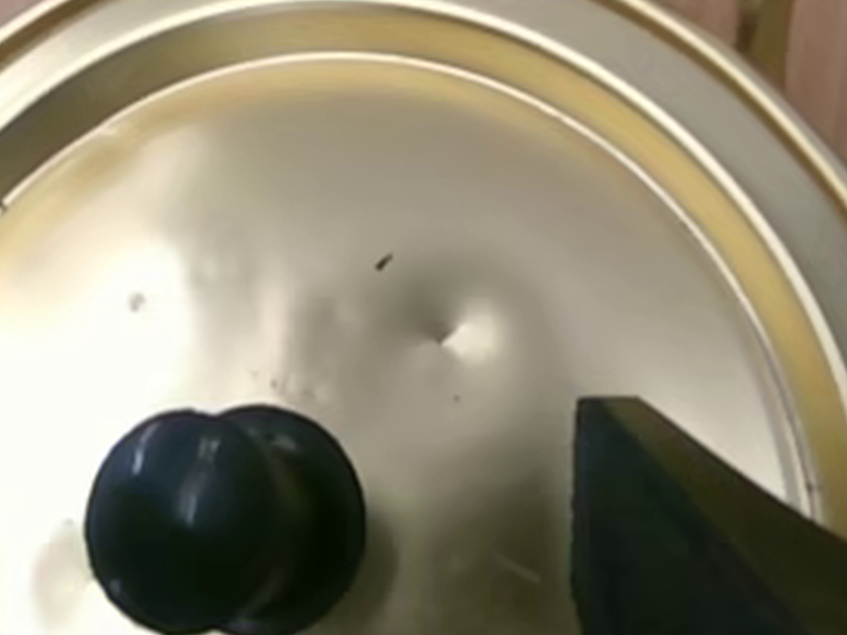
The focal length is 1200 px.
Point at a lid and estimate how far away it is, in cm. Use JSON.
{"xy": [375, 305], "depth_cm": 15.6}
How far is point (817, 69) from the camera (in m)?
0.223
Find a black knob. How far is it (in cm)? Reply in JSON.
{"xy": [225, 523], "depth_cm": 12.4}
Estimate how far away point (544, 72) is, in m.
0.162
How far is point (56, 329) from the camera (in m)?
0.168
